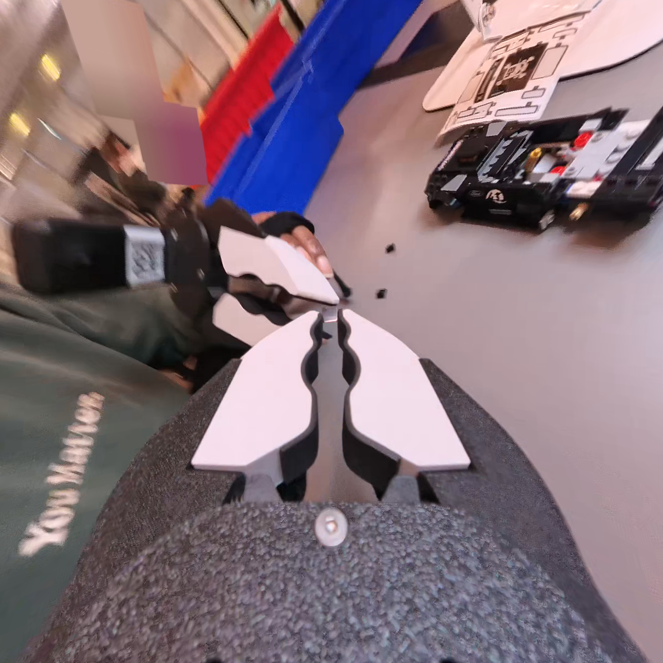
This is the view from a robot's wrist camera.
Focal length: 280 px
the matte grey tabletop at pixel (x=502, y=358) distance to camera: 0.171 m
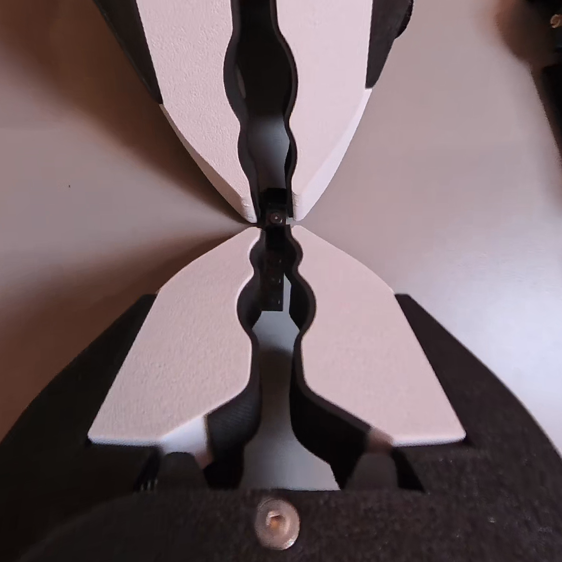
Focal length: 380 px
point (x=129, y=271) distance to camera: 0.155 m
